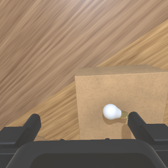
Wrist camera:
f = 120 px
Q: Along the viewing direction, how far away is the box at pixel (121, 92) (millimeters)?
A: 179 millimeters
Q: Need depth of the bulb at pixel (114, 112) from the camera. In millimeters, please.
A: 165 millimeters
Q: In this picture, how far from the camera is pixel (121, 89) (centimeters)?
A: 18 centimeters
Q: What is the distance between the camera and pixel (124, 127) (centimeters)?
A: 20 centimeters
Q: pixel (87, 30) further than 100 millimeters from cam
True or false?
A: true
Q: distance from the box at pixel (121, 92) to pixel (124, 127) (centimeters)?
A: 6 centimeters
